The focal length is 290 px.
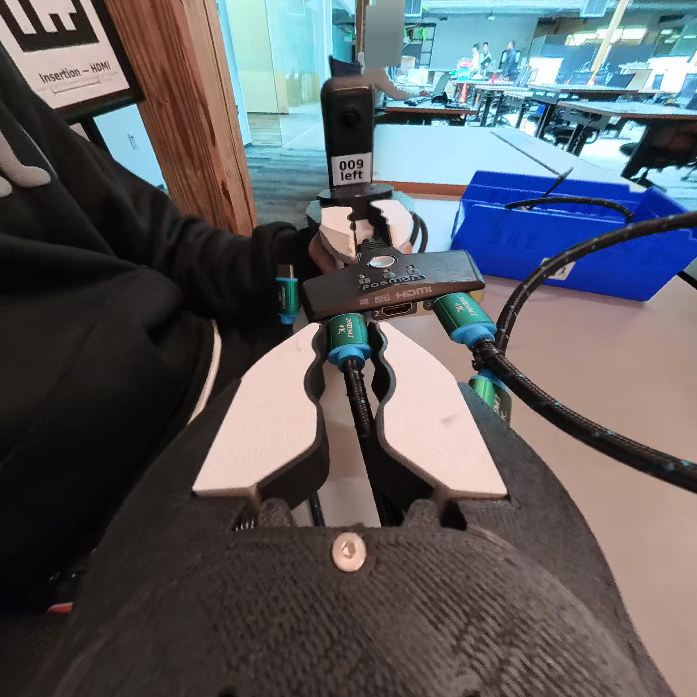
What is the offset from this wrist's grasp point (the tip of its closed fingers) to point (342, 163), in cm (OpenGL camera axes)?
(-0.6, 16.9, -13.6)

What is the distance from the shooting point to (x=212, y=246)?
360 millimetres

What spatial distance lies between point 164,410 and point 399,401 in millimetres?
282

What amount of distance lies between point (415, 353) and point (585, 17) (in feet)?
25.598

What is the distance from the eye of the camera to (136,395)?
251 millimetres

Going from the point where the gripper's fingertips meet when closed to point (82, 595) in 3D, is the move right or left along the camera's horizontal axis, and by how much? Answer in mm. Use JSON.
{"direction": "left", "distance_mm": 44}

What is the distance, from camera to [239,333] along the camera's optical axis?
0.407 metres

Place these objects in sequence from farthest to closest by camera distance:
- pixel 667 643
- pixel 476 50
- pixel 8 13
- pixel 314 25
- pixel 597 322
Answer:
pixel 476 50 > pixel 314 25 > pixel 8 13 > pixel 597 322 > pixel 667 643

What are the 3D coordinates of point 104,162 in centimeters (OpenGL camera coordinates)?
(-26.1, 19.9, -31.2)

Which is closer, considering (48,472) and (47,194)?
(48,472)

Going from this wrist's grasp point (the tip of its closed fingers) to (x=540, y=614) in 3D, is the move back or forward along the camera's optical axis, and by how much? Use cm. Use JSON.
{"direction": "back", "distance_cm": 10.1}

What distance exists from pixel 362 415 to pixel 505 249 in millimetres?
421

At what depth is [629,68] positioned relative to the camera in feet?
13.458

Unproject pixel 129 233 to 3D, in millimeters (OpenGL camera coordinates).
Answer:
(-237, 124, -315)

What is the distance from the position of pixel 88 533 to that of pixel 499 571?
337mm

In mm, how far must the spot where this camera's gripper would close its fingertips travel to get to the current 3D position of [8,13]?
742

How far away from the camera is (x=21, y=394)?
0.182m

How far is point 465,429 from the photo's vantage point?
77 mm

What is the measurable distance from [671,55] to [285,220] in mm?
6329

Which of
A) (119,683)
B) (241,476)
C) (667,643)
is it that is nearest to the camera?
(119,683)

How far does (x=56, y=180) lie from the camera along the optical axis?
0.247 m

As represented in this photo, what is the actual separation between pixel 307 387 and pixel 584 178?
43.49 inches

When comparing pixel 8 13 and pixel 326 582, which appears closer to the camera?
pixel 326 582

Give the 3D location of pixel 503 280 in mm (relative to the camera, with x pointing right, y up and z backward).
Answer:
(240, 106, -454)

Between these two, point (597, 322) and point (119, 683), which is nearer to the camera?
point (119, 683)

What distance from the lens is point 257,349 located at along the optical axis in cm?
39.5

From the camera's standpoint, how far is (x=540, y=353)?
0.336 meters
